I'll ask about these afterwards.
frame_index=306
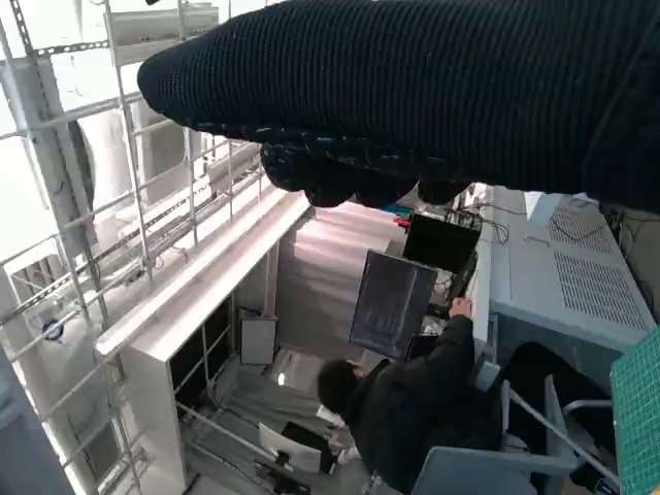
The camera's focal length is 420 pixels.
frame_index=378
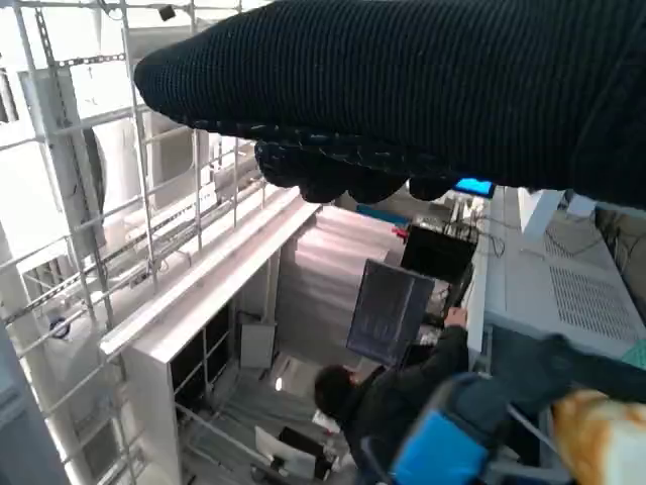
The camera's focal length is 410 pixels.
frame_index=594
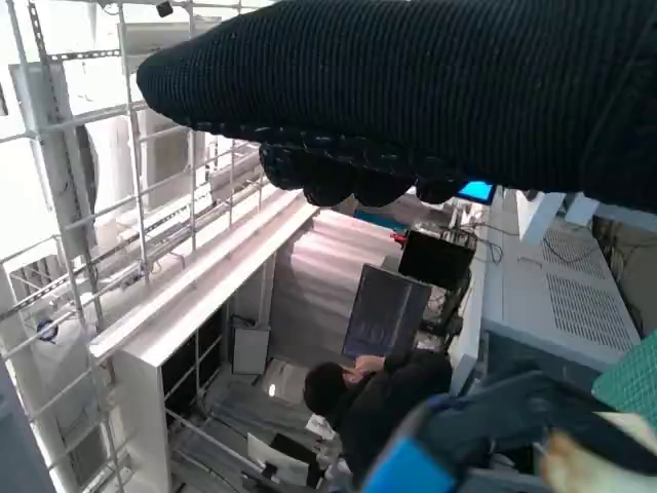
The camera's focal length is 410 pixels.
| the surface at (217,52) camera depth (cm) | 7.8 |
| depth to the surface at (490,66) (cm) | 6.2 |
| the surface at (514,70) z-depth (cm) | 6.1 |
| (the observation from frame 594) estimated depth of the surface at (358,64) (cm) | 6.9 |
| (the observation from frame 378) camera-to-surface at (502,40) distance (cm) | 5.7 |
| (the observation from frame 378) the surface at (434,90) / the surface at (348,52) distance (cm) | 1.5 |
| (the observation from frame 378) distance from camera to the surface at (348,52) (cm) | 6.5 |
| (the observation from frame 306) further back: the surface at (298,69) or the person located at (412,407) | person located at (412,407) |
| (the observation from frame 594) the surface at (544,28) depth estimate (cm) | 5.9 |
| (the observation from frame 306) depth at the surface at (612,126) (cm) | 5.1 |
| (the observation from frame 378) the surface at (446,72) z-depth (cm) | 6.1 |
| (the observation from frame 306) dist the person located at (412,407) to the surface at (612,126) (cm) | 129.1 |
